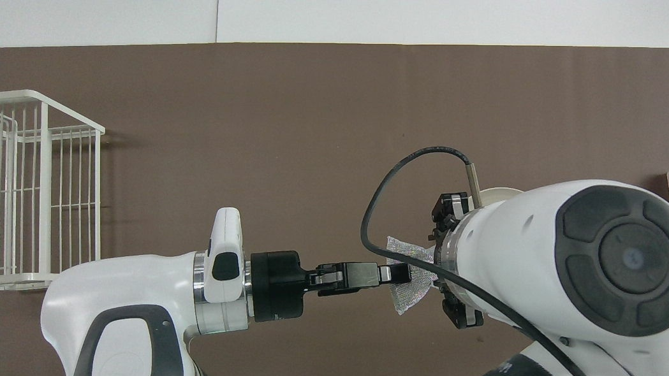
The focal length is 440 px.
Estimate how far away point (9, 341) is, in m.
0.829
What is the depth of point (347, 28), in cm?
90.7
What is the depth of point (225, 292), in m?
0.420
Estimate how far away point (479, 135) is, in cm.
88.0
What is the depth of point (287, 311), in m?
0.456
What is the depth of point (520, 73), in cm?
88.9
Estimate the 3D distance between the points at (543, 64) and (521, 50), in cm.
5.3
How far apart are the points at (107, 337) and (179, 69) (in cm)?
69.6
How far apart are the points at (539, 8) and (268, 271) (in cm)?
81.2
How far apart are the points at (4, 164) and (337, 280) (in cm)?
69.1
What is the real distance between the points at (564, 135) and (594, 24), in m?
0.250
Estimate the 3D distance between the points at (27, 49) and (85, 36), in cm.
12.5
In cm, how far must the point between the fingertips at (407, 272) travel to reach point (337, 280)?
10.7
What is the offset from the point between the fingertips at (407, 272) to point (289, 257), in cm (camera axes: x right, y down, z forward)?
-12.5, -2.1, -5.8
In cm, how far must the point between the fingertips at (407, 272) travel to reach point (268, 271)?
16.1
